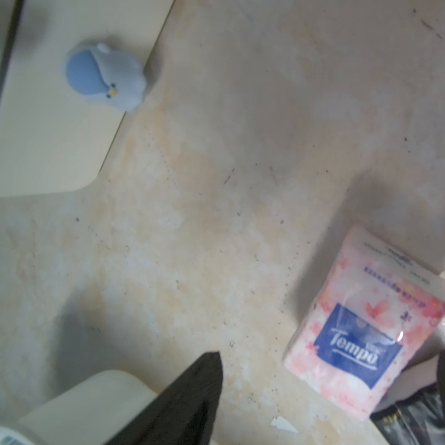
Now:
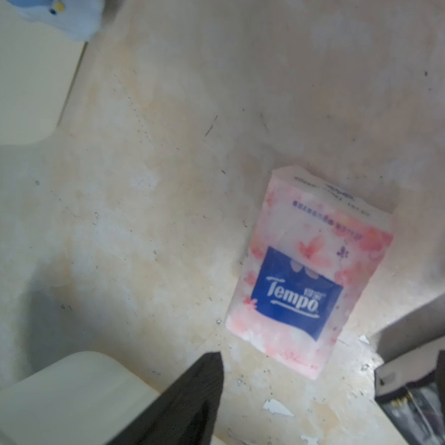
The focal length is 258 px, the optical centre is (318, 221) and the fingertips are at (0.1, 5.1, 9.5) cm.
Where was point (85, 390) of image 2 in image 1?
[112, 405]
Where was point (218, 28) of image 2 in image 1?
[237, 98]
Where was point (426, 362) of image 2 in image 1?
[413, 383]
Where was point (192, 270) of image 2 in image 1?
[209, 297]
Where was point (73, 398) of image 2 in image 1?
[103, 413]
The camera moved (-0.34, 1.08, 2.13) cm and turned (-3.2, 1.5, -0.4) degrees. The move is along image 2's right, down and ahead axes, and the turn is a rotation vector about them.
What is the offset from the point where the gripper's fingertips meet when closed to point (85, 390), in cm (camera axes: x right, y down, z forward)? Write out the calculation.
Same point in image 1: (112, 405)
Lens distortion: small
Without the rotation = (112, 405) rotated by (3.2, -1.5, 0.4) degrees = (107, 386)
Shift in x = 107 - 85 = 22 px
Pixels from centre = 107 - 318 = -211 px
Depth = (focal length × move right - pixels from centre × move ahead) / shift = (258 × (-0.34) - (-211) × 2.13) / 22 = (-87.72 - (-449.43)) / 22 = 361.71 / 22 = 16.4 cm
Right of the camera ≈ -14.9 cm
Down from the camera ≈ 10.0 cm
Offset = (right, down, depth) - fingertips = (-14.9, 10.0, 16.4) - (0.1, 5.1, 9.5) = (-15.0, 4.9, 6.9) cm
Between the fingers? no
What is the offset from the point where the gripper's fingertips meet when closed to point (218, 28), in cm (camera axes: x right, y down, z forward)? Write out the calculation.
Same point in image 1: (237, 98)
Lens distortion: small
Without the rotation = (237, 98) rotated by (3.2, -1.5, 0.4) degrees = (228, 78)
Shift in y = 78 - 28 = 50 px
Pixels from centre = 78 - 221 = -143 px
Depth = (focal length × move down - pixels from centre × move ahead) / shift = (258 × 1.08 - (-143) × 2.13) / 50 = (278.64 - (-304.59)) / 50 = 583.23 / 50 = 11.7 cm
Right of the camera ≈ -4.5 cm
Down from the camera ≈ -8.2 cm
Offset = (right, down, depth) - fingertips = (-4.5, -8.2, 11.7) - (0.1, 5.1, 9.5) = (-4.6, -13.3, 2.2) cm
Between the fingers? no
